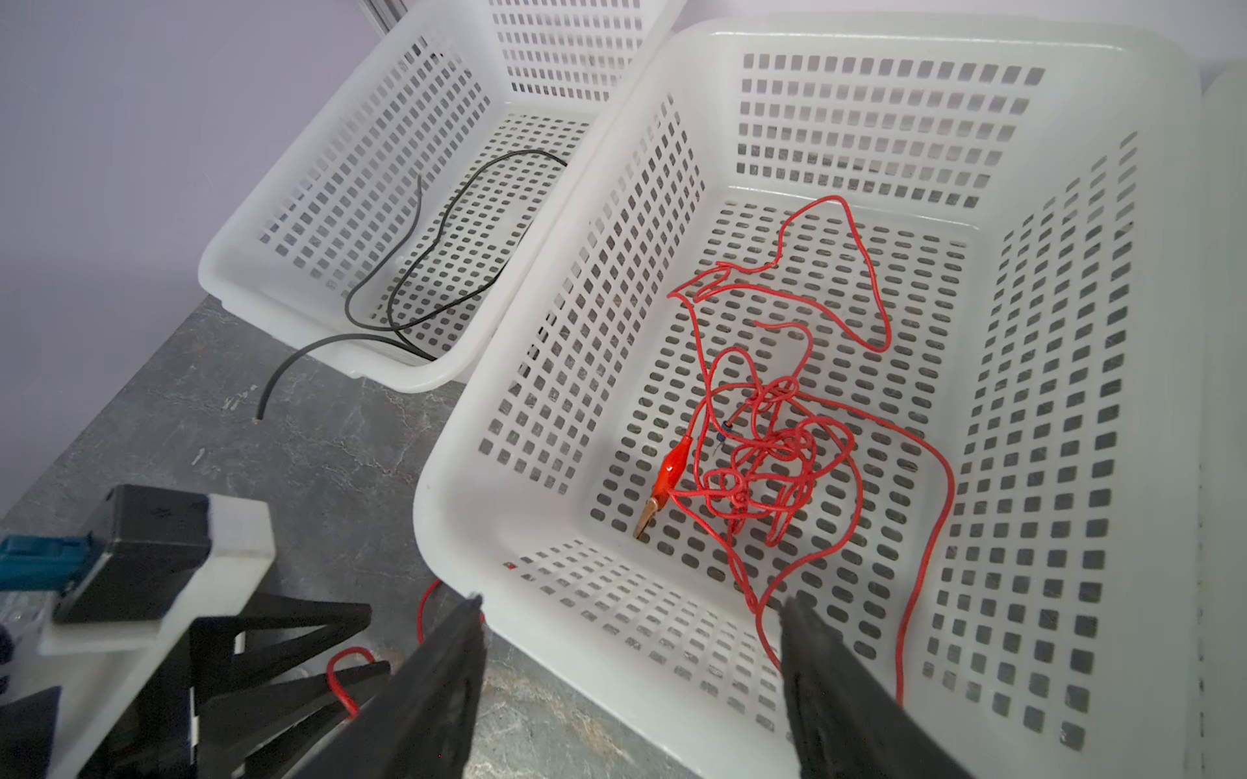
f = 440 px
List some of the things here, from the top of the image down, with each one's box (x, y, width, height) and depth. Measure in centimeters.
- white plastic basket: [199, 0, 484, 391], 43.5 cm
- white plastic basket: [414, 14, 788, 763], 26.1 cm
- red alligator clip: [634, 435, 58, 104], 26.2 cm

